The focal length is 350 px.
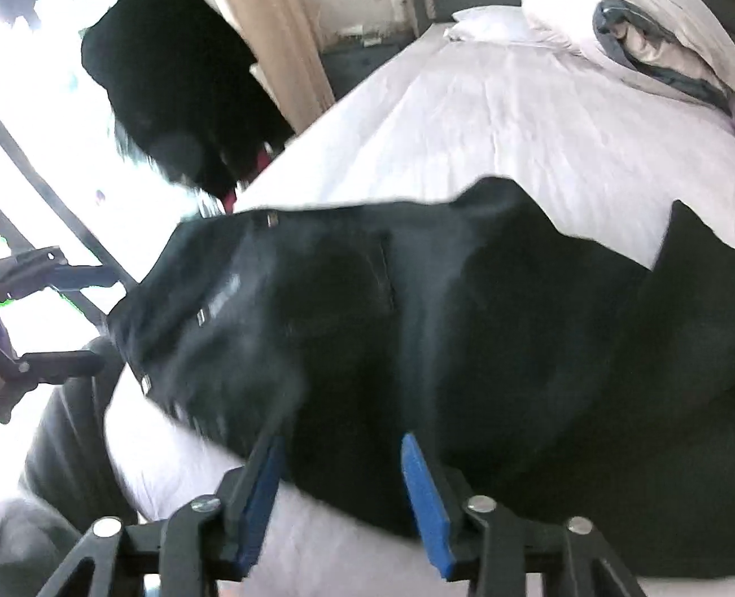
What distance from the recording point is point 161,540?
0.054 metres

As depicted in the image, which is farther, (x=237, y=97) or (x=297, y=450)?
(x=237, y=97)

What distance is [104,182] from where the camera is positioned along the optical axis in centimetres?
176.1

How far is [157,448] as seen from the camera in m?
0.225

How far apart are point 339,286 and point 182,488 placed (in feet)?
0.630

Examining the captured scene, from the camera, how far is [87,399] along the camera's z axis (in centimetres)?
30.2

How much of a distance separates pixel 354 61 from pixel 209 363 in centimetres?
185.0

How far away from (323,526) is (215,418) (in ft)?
0.327

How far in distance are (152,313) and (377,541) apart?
0.896 feet

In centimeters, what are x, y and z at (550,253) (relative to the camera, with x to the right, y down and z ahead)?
(13.6, -3.8, 23.5)

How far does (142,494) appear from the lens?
0.211 metres

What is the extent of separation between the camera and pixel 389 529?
0.542 ft

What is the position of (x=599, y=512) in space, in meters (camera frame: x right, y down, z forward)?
(0.138, 0.115, 0.140)

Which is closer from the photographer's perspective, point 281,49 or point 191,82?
point 191,82

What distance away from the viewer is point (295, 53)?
4.697 ft

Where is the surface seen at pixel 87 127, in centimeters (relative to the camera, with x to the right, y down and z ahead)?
(-165.8, -115.1, 144.0)

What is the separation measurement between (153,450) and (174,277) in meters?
0.164

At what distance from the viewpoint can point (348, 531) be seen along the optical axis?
169mm

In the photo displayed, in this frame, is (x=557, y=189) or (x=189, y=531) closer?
(x=189, y=531)

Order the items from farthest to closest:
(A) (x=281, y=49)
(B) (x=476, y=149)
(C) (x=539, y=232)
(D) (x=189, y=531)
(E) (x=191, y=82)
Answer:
(A) (x=281, y=49) → (E) (x=191, y=82) → (B) (x=476, y=149) → (C) (x=539, y=232) → (D) (x=189, y=531)

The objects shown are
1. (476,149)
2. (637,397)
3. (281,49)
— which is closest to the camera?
(637,397)

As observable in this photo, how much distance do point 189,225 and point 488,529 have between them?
37.1cm

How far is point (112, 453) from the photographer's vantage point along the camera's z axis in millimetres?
249
